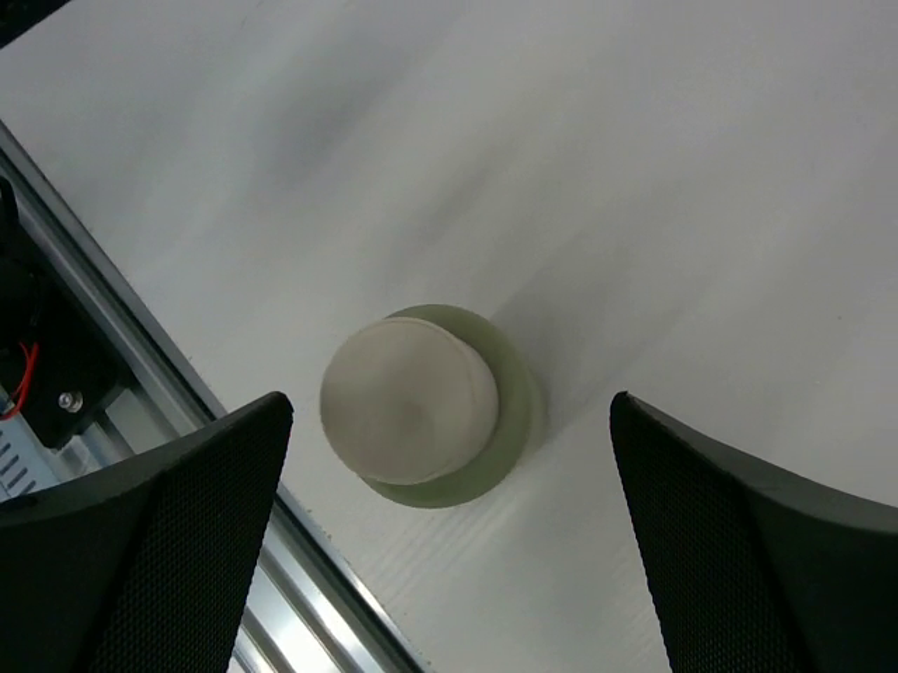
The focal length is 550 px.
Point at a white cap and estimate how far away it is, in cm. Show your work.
Position in the image: (410, 398)
Endpoints: (346, 463), (465, 344)
Size in the image = sqrt((465 - 346)^2 + (463 - 344)^2) = 168 px
Actual size ≈ 4.6 cm
Distance = focal length * actual size / size in the image = 550 * 4.6 / 168 = 15.1 cm
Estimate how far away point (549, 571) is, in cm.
28.3
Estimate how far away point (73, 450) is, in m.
0.348
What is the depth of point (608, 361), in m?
0.294
